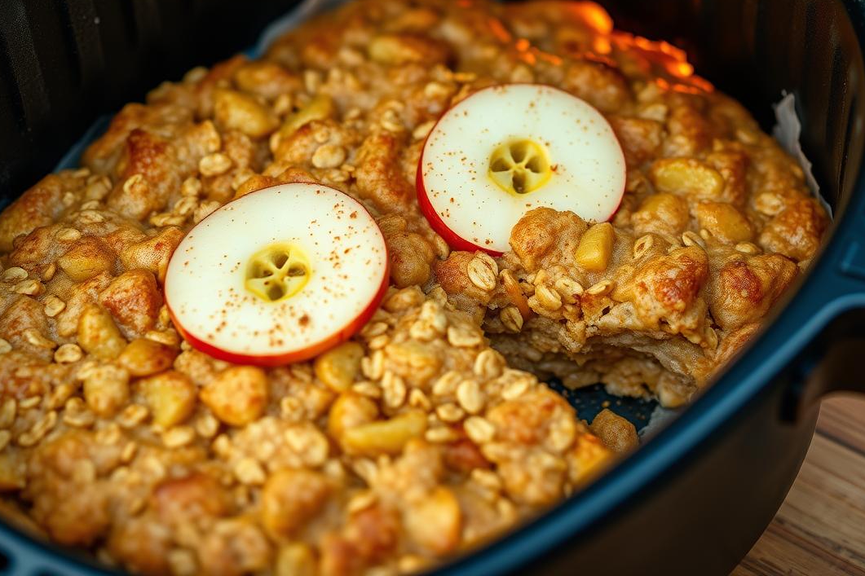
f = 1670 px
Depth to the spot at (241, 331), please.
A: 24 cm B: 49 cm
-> B
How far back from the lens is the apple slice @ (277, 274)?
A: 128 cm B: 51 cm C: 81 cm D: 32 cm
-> B
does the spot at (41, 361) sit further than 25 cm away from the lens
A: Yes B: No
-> A
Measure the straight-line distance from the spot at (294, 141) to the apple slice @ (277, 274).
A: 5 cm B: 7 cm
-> B
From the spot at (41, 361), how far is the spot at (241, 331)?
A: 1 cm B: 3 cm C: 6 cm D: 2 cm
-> C
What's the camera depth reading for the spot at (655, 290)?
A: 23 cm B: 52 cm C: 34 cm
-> B
